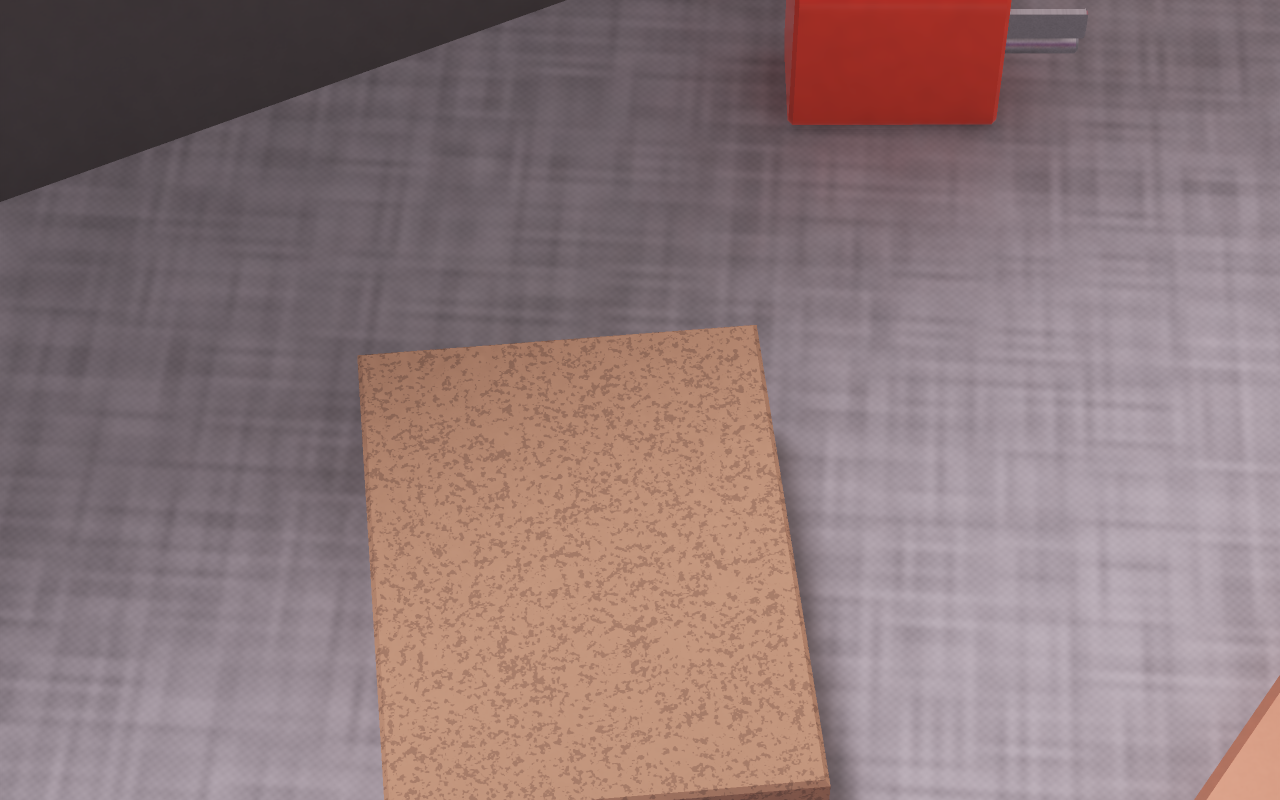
[INFO] estimated depth of the plug near x=911, y=58: 0.603m
[INFO] estimated depth of the spot at pixel x=1030, y=83: 0.628m
[INFO] estimated depth of the spot at pixel x=897, y=5: 0.593m
[INFO] estimated depth of the spot at pixel x=398, y=177: 0.613m
[INFO] estimated depth of the spot at pixel x=1219, y=795: 0.515m
[INFO] estimated depth of the spot at pixel x=306, y=656: 0.545m
